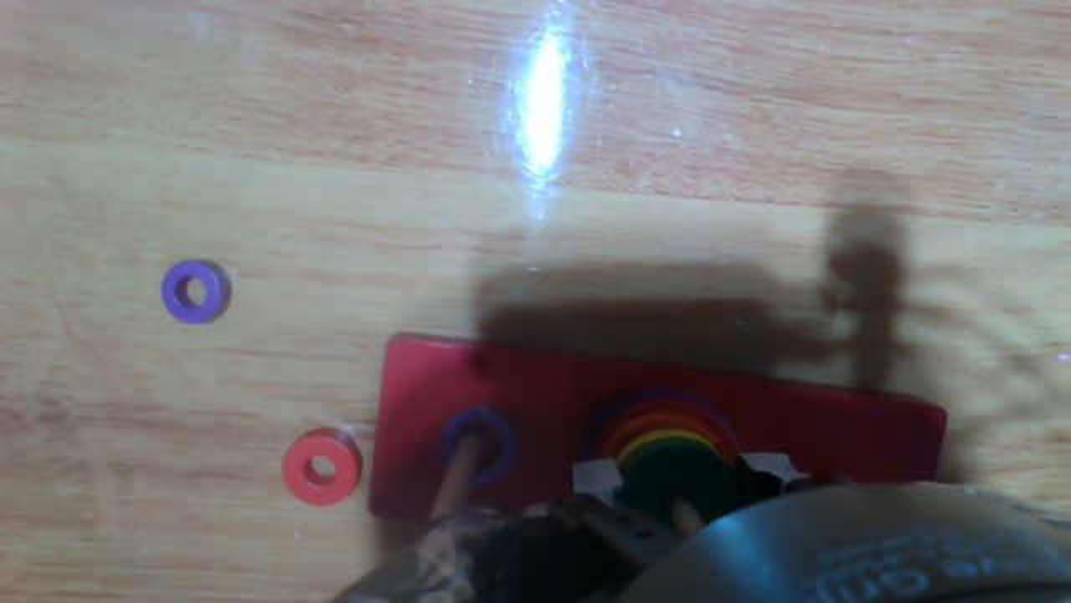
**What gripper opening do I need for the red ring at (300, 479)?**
25 mm.

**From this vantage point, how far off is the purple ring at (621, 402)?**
239 mm.

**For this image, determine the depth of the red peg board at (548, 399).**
244 mm.

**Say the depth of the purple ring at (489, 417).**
243 mm.

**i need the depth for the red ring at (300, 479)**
247 mm.

